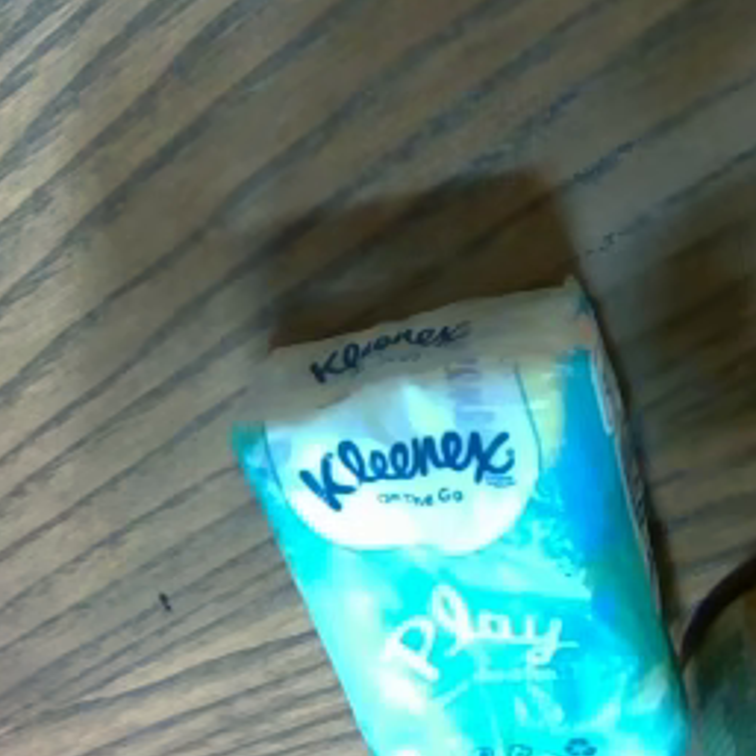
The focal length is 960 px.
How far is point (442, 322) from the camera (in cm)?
13.7
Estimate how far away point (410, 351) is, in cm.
13.3
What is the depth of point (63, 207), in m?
0.154
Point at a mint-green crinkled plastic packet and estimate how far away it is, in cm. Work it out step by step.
Location: (430, 436)
Edge pixels: (300, 593), (639, 518)
Apparent span = √((639 − 300)² + (593 − 518)²) = 347 px
Real span ≈ 5.0 cm
Distance from the camera = focal length × real span / apparent span = 960 × 5.0 / 347 = 13.8 cm
